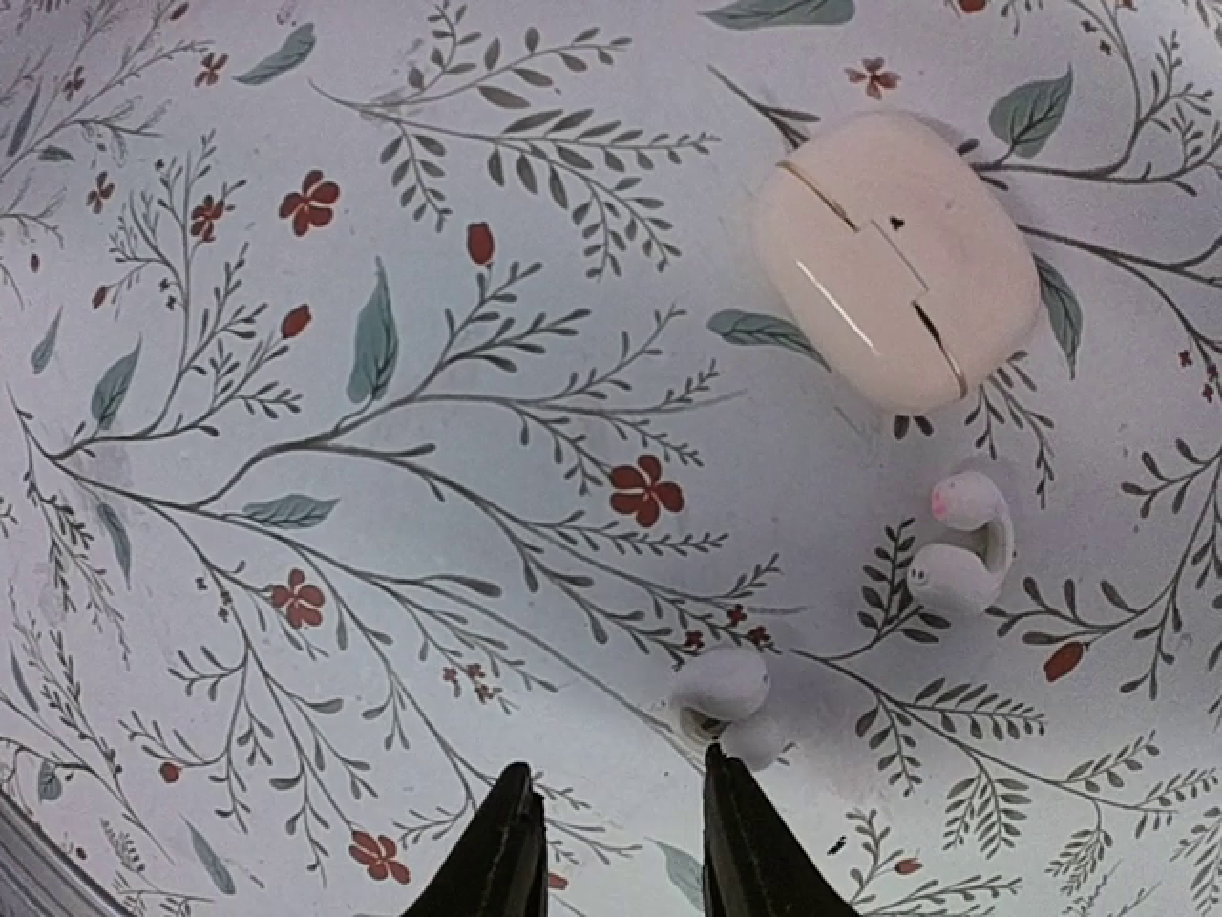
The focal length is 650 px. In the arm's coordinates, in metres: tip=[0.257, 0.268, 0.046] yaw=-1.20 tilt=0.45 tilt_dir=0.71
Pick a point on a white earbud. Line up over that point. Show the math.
White earbud: pixel (957, 581)
Spot straight below the gripper: (648, 699)
Error right in the image ≈ 0.060 m
Error up in the image ≈ 0.027 m
Image right, in the arm's axes = (cos(yaw), sin(yaw)) = (cos(-1.20), sin(-1.20)) = (0.362, -0.932)
Image up, in the arm's axes = (-sin(yaw), cos(yaw)) = (0.932, 0.362)
Move = error right × image right + error up × image up = 0.060 × (0.362, -0.932) + 0.027 × (0.932, 0.362) = (0.047, -0.046) m
Target = tip + move = (0.257, 0.268) + (0.047, -0.046) = (0.304, 0.222) m
Distance to move = √(0.047² + (-0.046)²) = 0.066 m
Lined up to begin with (within 0.02 m)? 0.066 ≥ 0.02, so no
